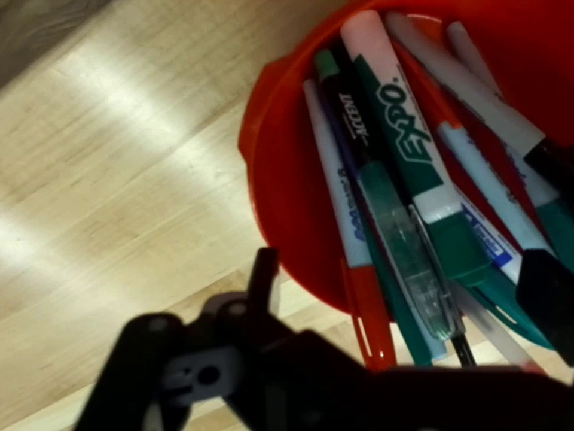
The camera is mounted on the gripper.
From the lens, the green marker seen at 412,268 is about 6.7 inches away.
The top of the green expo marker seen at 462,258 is 3.6 inches above the tabletop.
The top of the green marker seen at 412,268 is 3.9 inches above the tabletop.
